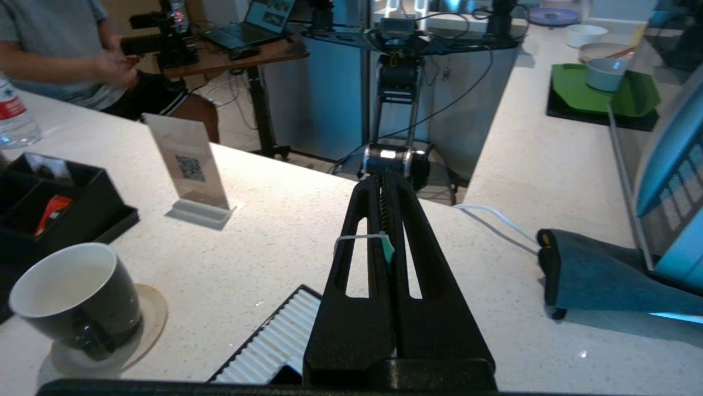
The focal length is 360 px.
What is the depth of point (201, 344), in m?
0.389
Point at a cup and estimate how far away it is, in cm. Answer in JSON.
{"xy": [64, 296], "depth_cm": 36.4}
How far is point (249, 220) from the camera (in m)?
0.540
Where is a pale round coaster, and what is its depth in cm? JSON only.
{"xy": [72, 362], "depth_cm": 37.8}
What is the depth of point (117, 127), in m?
0.778
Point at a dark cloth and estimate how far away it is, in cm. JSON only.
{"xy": [599, 279], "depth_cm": 38.2}
